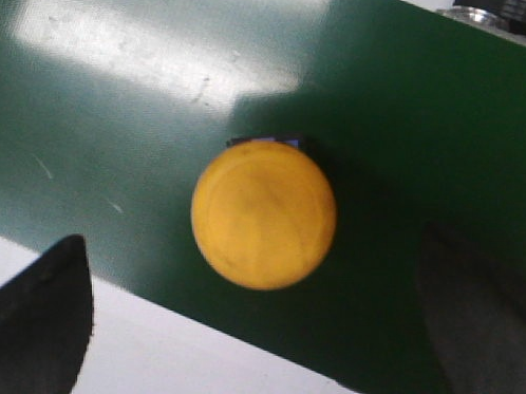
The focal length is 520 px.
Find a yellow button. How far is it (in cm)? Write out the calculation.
Location: (263, 204)
Edge pixels: (263, 141), (263, 288)
Apparent span = 288 - 141 = 147 px
Real span ≈ 4.0 cm
Distance = focal length * real span / apparent span = 520 * 4.0 / 147 = 14.1 cm
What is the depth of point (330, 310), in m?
0.21
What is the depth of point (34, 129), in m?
0.21
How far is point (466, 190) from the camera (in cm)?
20.4
